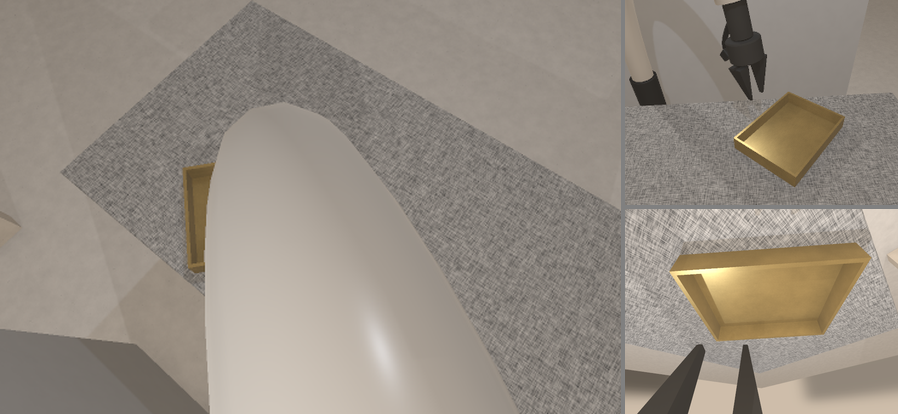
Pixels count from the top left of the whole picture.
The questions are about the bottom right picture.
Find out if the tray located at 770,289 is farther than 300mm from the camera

No

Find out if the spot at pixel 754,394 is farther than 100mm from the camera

No

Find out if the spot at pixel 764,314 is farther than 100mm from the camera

Yes

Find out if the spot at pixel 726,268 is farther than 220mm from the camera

No

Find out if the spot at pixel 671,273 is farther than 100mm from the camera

Yes

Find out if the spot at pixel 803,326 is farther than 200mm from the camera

Yes

